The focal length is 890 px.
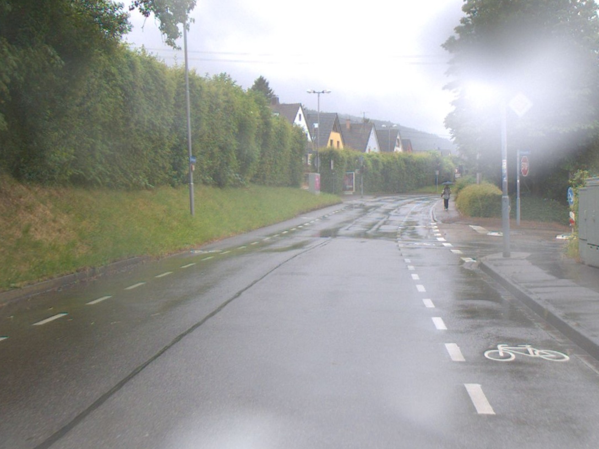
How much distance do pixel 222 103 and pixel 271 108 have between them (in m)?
12.6

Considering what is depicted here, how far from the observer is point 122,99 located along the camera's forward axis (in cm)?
2820

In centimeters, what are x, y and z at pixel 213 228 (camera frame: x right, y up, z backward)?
(-280, -11, -2938)

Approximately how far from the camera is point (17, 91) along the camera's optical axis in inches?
749

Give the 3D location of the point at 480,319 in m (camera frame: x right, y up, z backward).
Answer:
(2.15, -1.09, -10.48)

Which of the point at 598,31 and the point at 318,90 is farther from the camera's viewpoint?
the point at 318,90

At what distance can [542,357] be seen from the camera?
8231mm

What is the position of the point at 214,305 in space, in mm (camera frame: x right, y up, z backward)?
(-1142, -1040, -12180)

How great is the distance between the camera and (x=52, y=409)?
250 inches

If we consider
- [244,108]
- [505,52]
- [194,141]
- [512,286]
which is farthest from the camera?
[244,108]

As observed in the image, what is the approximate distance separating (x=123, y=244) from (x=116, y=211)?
4.77 meters

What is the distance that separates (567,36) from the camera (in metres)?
40.1

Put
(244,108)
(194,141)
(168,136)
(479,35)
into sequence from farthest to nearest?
(244,108) → (479,35) → (194,141) → (168,136)

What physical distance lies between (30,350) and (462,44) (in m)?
37.1

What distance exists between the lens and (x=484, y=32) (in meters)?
44.0

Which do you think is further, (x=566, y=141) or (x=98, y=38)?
(x=566, y=141)

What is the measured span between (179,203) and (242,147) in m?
16.8

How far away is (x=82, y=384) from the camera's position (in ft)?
23.4

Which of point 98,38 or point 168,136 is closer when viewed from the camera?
point 98,38

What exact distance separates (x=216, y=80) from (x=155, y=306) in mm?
32597

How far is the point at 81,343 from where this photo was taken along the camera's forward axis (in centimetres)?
935

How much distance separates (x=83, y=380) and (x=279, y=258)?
39.7ft

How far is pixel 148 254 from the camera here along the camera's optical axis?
21.6m
